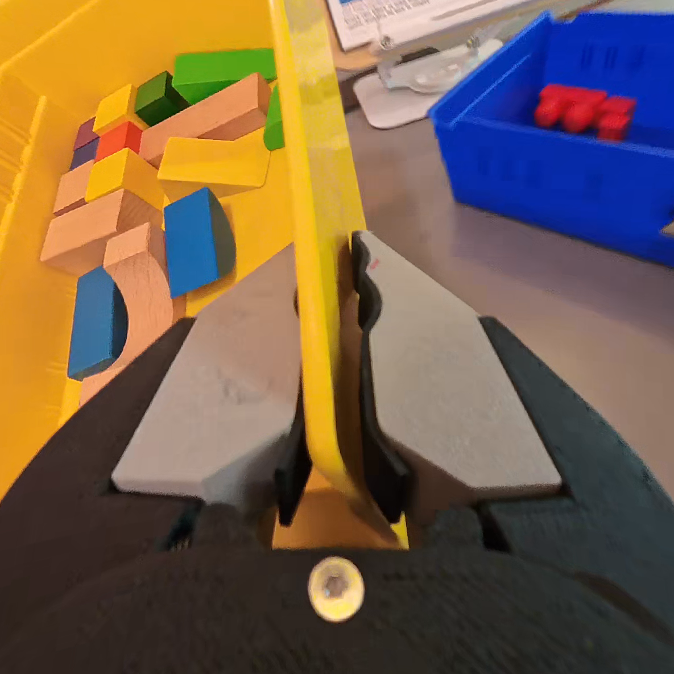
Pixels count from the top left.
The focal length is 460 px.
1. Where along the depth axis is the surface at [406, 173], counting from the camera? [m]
Roughly 0.496 meters.
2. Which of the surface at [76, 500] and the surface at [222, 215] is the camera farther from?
the surface at [222, 215]
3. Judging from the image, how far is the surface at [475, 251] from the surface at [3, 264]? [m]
I get 0.344 meters.
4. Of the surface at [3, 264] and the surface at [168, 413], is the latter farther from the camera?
No
